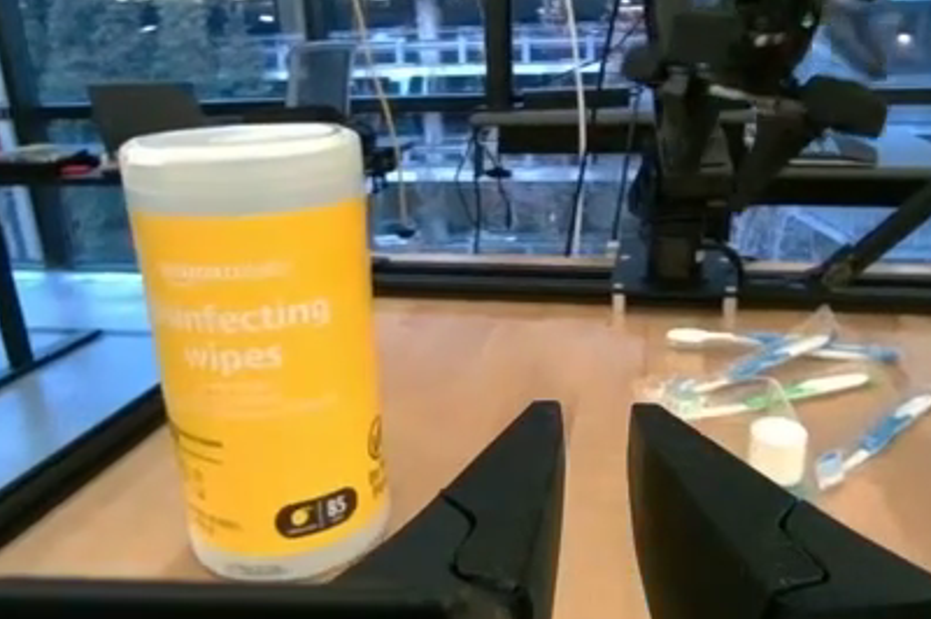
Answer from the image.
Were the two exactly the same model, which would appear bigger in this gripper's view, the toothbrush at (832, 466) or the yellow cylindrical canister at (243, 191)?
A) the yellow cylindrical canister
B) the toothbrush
A) the yellow cylindrical canister
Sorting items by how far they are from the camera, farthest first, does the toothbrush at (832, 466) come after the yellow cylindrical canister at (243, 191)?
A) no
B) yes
A) no
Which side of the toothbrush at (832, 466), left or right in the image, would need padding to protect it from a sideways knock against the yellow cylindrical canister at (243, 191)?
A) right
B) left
B) left
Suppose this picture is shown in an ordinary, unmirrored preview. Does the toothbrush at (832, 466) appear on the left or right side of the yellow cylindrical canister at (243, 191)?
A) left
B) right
B) right
